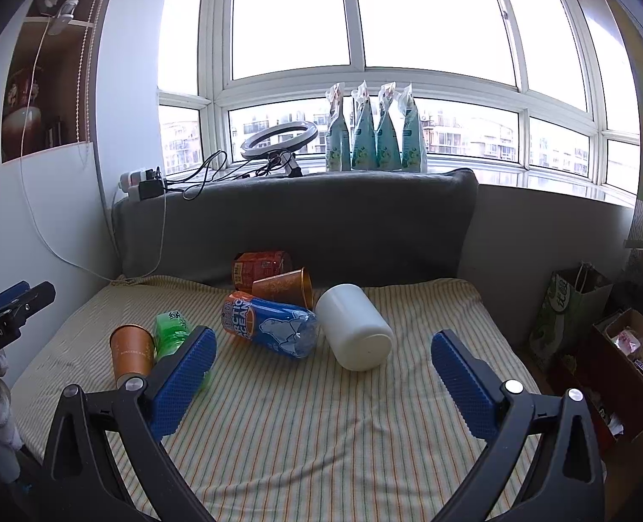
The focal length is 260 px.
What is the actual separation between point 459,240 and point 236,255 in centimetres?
44.1

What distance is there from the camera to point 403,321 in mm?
361

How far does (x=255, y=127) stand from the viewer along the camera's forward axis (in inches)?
45.29

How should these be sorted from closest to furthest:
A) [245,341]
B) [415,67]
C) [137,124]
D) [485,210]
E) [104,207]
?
[245,341]
[485,210]
[104,207]
[137,124]
[415,67]

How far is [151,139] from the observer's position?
2.213 ft

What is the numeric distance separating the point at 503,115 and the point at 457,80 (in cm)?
31.7

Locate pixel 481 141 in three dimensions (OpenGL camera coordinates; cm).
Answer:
(80.6, 60.1, -103.5)

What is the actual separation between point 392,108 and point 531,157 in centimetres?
107.1

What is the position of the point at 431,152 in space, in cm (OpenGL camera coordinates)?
(53.6, 52.8, -111.1)

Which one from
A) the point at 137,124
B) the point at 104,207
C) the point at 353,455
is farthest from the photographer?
the point at 137,124

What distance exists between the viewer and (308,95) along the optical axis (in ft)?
3.378

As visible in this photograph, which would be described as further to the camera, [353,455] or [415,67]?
[415,67]

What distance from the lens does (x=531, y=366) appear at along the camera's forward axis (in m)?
0.487

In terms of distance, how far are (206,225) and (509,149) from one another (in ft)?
4.661

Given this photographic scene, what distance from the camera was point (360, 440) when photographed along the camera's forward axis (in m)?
0.202

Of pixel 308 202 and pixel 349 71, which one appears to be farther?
pixel 349 71

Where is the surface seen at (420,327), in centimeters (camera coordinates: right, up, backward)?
(14.1, -9.5, -34.5)

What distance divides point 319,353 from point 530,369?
23.78 inches

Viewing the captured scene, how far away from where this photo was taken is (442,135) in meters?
1.068

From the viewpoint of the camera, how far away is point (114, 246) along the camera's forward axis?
0.565m

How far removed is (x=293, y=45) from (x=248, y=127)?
490mm

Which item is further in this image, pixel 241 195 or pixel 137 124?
pixel 137 124

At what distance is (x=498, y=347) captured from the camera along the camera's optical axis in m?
0.278
